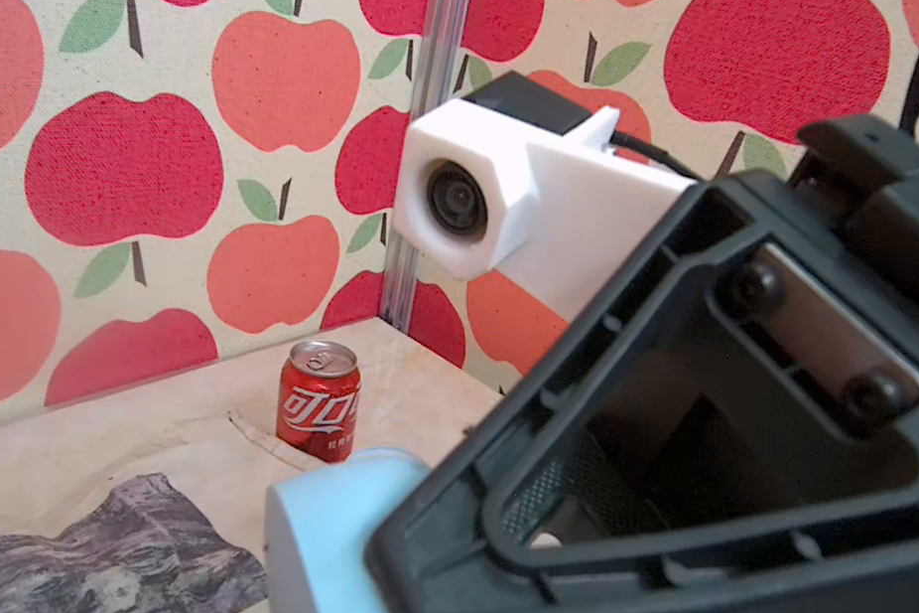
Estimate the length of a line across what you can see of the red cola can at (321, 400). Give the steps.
Actual size ~ 6.0 cm
Edge pixels: (279, 396), (356, 404)
Size in the image = sqrt((356 - 279)**2 + (404 - 396)**2) = 77 px
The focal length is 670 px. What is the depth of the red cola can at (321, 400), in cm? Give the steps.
Depth = focal length * actual size / size in the image = 670 * 6.0 / 77 = 52.2 cm
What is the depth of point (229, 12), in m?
0.640
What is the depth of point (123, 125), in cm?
60.5
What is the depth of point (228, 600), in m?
0.370
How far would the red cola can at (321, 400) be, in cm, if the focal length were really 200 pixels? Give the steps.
Depth = focal length * actual size / size in the image = 200 * 6.0 / 77 = 15.6 cm
